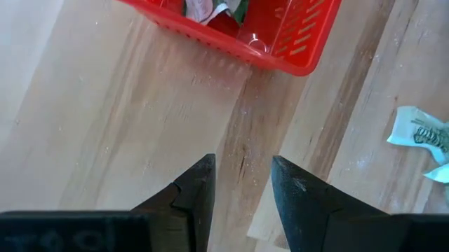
Distance from the jaw tips to the loose wrapper located at x=421, y=136 along the approach axis? I need it in millimetres. Answer: 64
left shift needed to align gripper with the loose wrapper located at x=421, y=136? Answer: No
